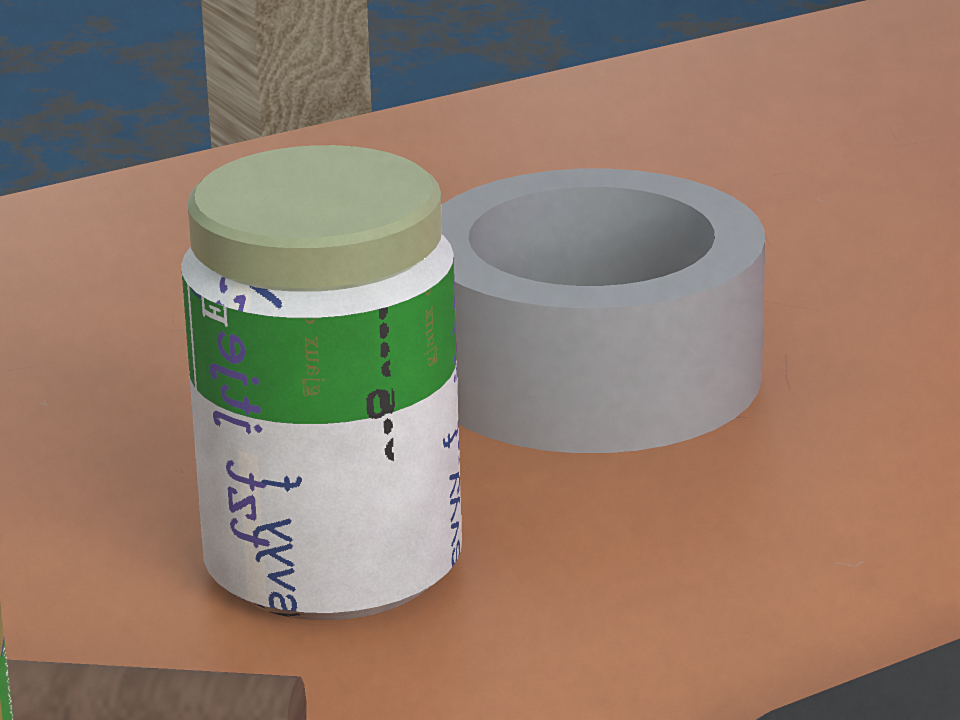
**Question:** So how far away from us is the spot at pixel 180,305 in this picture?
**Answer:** That's 94.9 centimetres.

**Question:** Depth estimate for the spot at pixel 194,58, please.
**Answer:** Looks like 304.6 centimetres.

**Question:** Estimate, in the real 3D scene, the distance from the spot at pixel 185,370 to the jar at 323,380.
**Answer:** Approximately 18.5 centimetres.

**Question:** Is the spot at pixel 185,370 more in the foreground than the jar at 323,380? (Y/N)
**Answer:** N.

